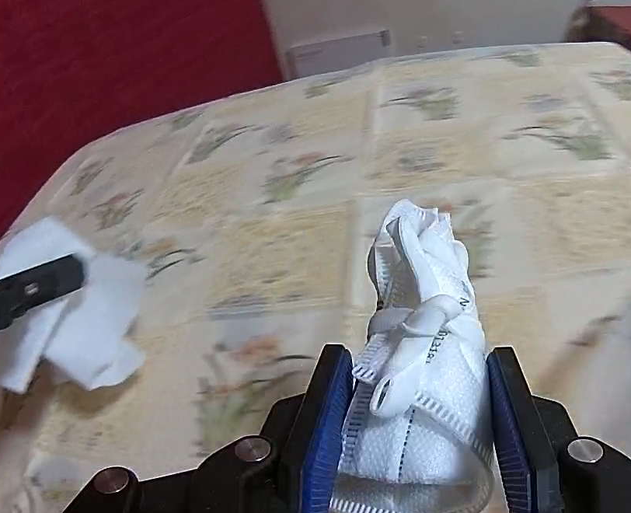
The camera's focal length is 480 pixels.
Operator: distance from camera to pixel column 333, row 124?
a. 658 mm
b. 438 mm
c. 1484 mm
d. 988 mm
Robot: b. 438 mm
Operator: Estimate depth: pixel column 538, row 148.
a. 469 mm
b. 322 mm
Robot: b. 322 mm
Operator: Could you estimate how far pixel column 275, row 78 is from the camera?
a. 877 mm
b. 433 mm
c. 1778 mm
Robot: c. 1778 mm
